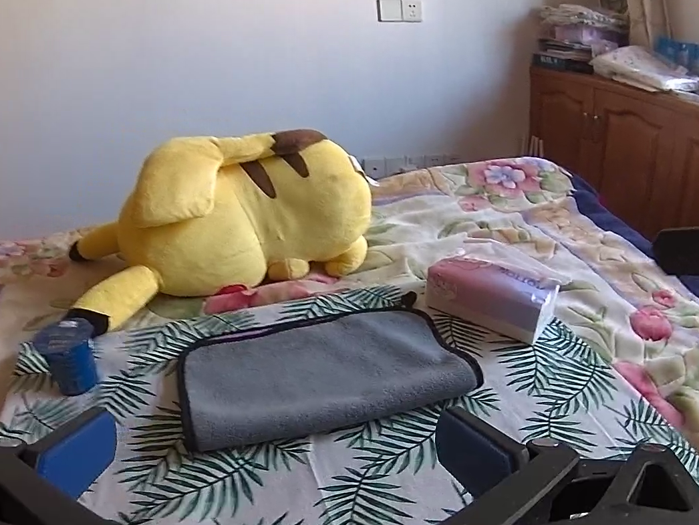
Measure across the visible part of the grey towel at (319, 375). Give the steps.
Real size ≈ 28.0 cm
Opposite edges: (181, 398), (459, 352)
Size in pixels = √((459 − 181)² + (398 − 352)²) = 282 px
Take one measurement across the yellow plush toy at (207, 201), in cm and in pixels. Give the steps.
Real size ≈ 21.5 cm
Opposite edges: (192, 137), (227, 285)
Size in pixels = √((227 − 192)² + (285 − 137)²) = 152 px
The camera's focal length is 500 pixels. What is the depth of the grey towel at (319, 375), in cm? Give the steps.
Distance = focal length × real size ÷ size in pixels = 500 × 28.0 ÷ 282 = 49.6 cm
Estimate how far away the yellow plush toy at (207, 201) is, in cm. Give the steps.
Distance = focal length × real size ÷ size in pixels = 500 × 21.5 ÷ 152 = 70.7 cm
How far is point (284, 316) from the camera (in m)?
0.612
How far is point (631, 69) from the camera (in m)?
1.161
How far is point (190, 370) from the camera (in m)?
0.515
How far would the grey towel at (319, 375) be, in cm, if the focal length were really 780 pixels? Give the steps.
Distance = focal length × real size ÷ size in pixels = 780 × 28.0 ÷ 282 = 77.4 cm
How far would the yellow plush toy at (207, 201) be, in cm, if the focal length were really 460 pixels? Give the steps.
Distance = focal length × real size ÷ size in pixels = 460 × 21.5 ÷ 152 = 65.1 cm
